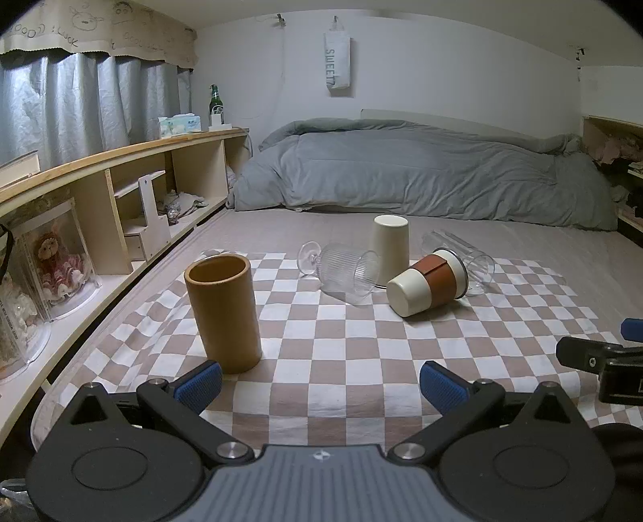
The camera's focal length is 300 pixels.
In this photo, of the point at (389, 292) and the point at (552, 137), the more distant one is the point at (552, 137).
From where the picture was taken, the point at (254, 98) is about 47.3 in away.
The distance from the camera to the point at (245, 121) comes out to 49.6 in.
